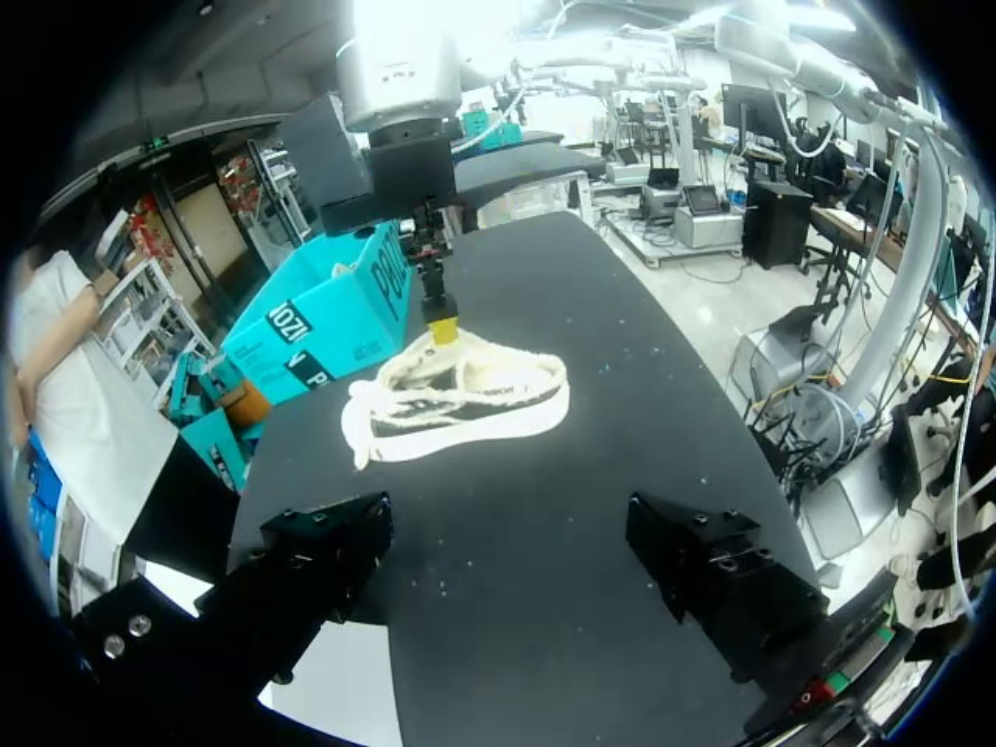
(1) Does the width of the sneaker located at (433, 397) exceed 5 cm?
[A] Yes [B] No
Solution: [A]
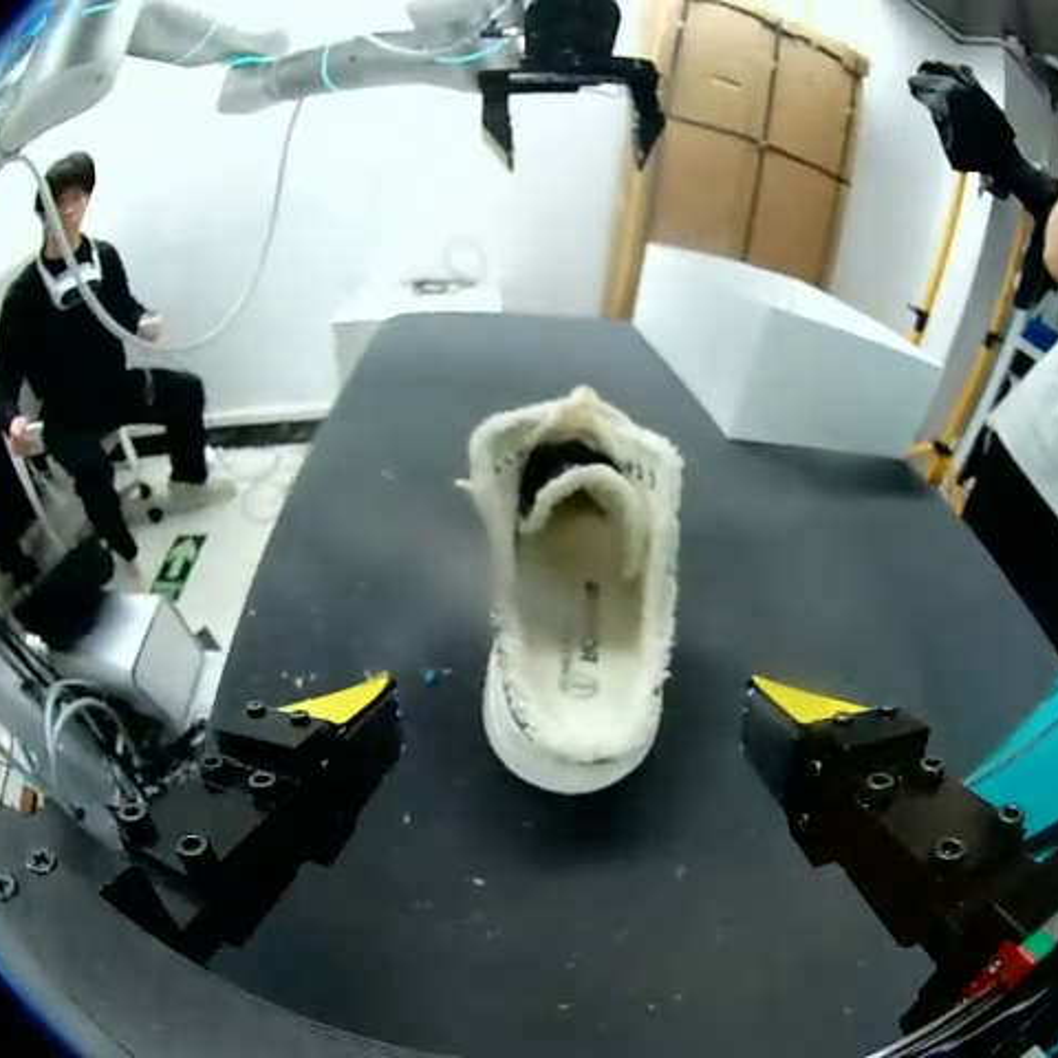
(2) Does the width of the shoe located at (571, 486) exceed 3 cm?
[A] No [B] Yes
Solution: [B]
